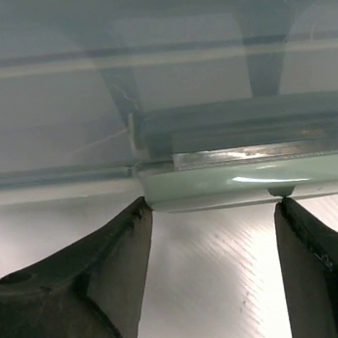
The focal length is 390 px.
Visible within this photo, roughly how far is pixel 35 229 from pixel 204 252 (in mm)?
112

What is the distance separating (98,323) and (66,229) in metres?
0.182

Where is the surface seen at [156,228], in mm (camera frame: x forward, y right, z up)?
(258, -8, -38)

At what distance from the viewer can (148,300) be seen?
249 millimetres

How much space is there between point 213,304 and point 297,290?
0.444ft

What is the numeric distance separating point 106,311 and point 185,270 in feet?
0.526

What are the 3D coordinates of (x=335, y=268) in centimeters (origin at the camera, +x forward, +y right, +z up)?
(7.8, 3.5, -2.1)

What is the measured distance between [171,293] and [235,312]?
0.137 feet

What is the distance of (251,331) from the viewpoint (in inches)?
9.41

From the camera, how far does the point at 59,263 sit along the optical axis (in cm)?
9.2

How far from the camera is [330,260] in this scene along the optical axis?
0.273ft

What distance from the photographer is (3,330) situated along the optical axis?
0.182 feet

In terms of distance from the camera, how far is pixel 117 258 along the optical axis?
0.105m

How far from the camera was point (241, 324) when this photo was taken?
0.240 m

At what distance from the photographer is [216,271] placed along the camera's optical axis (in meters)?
0.248

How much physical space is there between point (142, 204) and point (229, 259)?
0.414ft

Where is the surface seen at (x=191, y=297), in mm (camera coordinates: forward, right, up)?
(247, 14, -80)

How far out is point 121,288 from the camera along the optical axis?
0.111m
